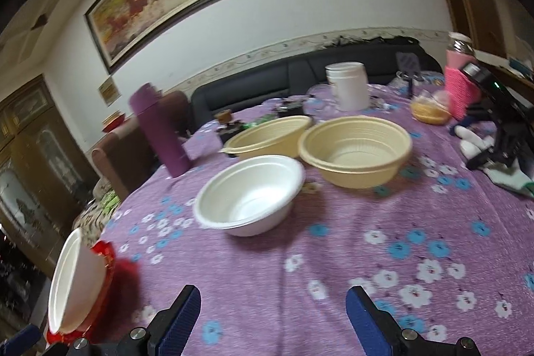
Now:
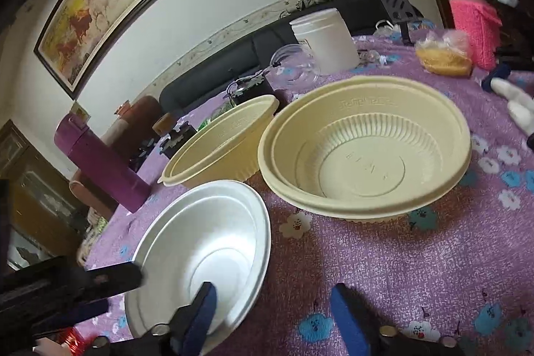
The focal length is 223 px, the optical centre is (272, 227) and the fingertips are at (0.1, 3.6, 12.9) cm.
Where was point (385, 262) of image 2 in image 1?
[359, 205]
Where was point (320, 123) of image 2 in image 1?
[335, 138]
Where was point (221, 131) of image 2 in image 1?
[268, 132]
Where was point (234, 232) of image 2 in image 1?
[274, 185]
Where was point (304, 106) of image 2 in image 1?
[328, 126]
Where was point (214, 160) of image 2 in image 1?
[264, 145]
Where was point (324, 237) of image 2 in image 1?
[327, 194]
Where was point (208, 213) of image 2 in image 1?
[261, 172]
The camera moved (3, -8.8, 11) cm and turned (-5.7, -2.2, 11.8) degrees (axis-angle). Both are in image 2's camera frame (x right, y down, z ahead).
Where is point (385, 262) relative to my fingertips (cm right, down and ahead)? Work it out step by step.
In image 1: (359, 205)
Lens distortion: too large to triangulate
Depth by eye ≈ 11.7 cm
Right of the camera ≈ 6.6 cm
Down from the camera ≈ 2.0 cm
From the fingertips = (right, down, depth) − fingertips = (6.6, 2.0, 11.7) − (0.1, 3.6, 12.9) = (6.5, -1.6, -1.2) cm
Between the fingers? no
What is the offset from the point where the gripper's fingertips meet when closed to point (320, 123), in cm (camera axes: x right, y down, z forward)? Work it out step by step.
In image 1: (335, 138)
Lens distortion: too large to triangulate
Depth by eye ≈ 17.6 cm
Right of the camera ≈ 4.2 cm
Down from the camera ≈ -9.0 cm
From the fingertips = (right, down, depth) − fingertips = (4.2, -9.0, 17.6) − (0.1, 3.6, 12.9) = (4.1, -12.6, 4.7) cm
Between the fingers? no
